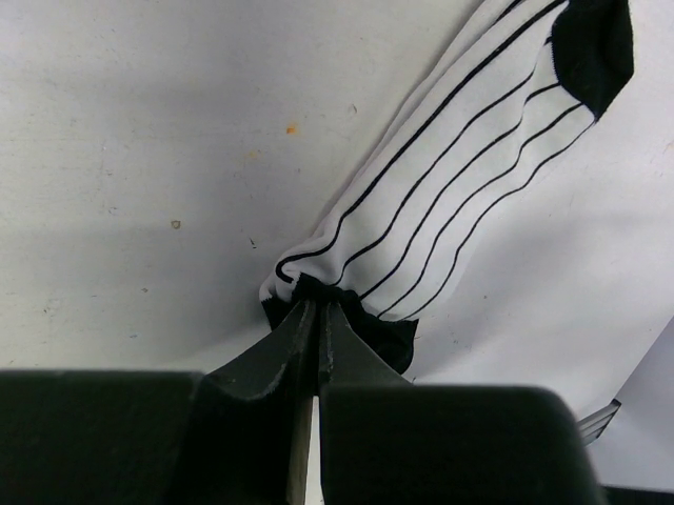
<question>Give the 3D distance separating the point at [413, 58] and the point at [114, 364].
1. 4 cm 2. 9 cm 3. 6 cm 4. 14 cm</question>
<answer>4</answer>
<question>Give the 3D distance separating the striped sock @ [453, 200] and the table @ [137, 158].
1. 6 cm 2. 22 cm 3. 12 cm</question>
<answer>3</answer>
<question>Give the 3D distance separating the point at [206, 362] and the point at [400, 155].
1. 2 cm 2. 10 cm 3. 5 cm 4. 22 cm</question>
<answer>2</answer>
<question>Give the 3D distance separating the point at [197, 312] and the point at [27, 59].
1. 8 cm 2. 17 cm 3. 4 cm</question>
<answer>1</answer>
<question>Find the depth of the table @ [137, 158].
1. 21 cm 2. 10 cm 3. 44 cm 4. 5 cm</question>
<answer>2</answer>
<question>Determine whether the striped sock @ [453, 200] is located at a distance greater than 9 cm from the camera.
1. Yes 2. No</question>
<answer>1</answer>
